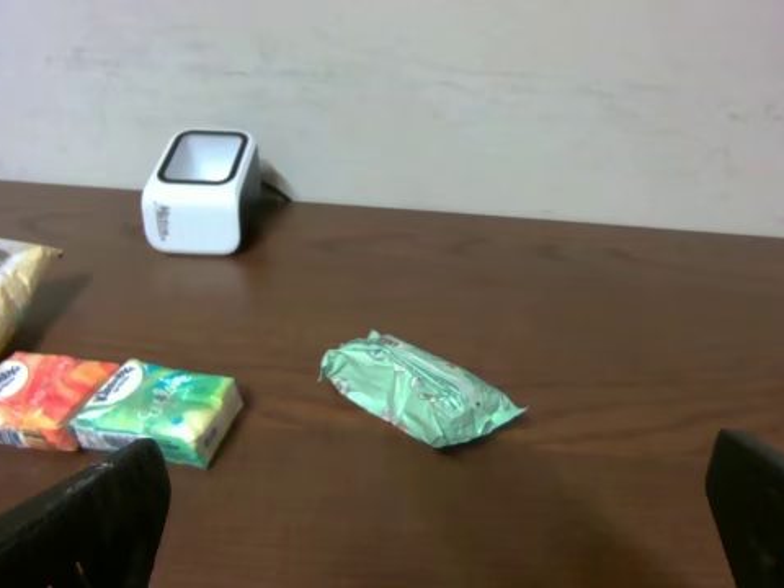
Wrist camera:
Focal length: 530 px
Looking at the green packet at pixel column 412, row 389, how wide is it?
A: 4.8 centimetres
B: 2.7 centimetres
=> A
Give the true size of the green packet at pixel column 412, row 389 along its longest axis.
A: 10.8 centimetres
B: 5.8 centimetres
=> A
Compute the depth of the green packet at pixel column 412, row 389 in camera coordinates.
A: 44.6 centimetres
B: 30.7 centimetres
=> B
